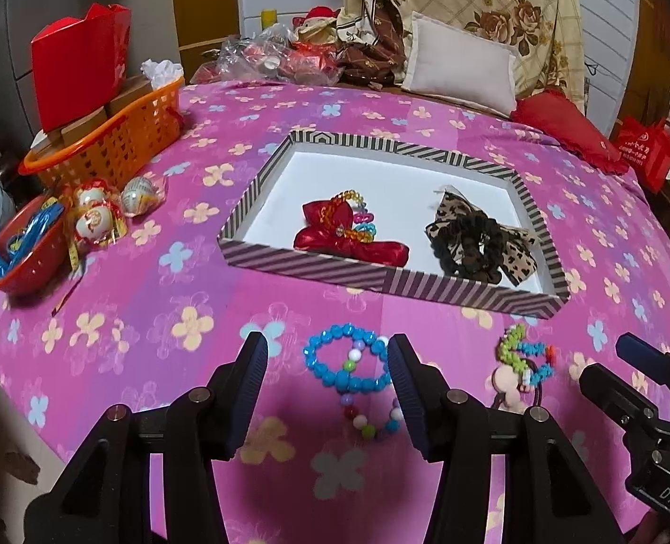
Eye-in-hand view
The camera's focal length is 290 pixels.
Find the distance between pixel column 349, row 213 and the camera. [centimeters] 28.1
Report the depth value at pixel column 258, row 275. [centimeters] 25.8
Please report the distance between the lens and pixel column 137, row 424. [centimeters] 6.3
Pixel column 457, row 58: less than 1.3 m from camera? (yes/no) Yes
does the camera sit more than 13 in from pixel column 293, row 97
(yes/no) Yes
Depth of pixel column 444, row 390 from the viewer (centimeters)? 8.2
